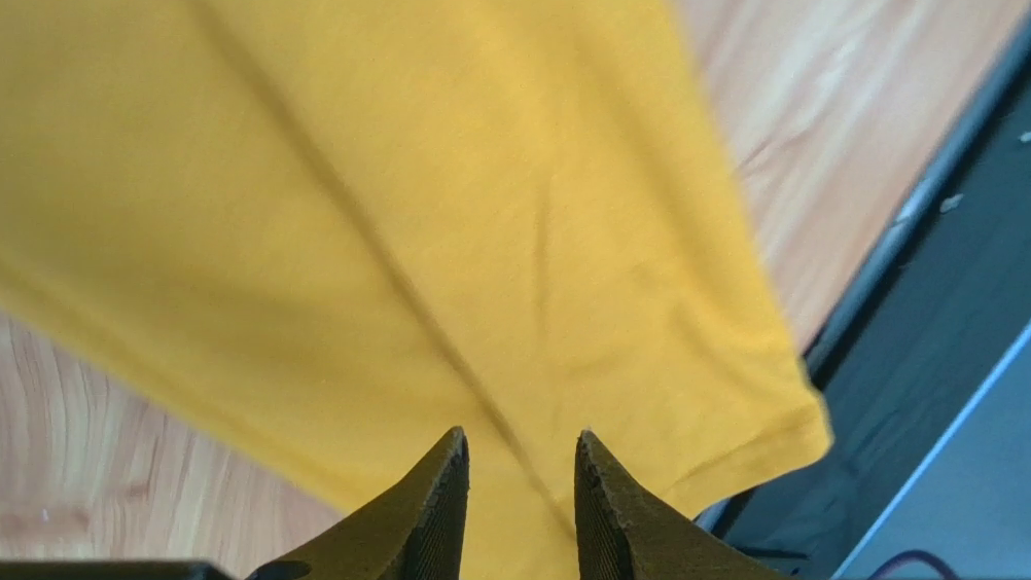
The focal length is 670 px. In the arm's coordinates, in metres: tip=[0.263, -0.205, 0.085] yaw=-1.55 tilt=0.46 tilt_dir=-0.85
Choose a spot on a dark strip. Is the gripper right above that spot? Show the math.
Dark strip: at (939, 247)
Spot straight below the gripper: (426, 274)
Error right in the picture ~ 0.242 m
Error up in the picture ~ -0.027 m, ignoring height (the point only appears above the landing spot because of the viewpoint)
Picture right, in the arm's axes = (cos(yaw), sin(yaw)) = (cos(-1.55), sin(-1.55)) = (0.021, -1.000)
Picture up, in the arm's axes = (-sin(yaw), cos(yaw)) = (1.000, 0.021)
Move = error right * picture right + error up * picture up = 0.242 * (0.021, -1.000) + (-0.027) * (1.000, 0.021) = (-0.022, -0.243) m
Target = tip + move = (0.263, -0.205) + (-0.022, -0.243) = (0.241, -0.448) m
Distance to move = sqrt((-0.022)**2 + (-0.243)**2) = 0.244 m
Lined up (within 0.02 m)? 0.244 >= 0.02, so no
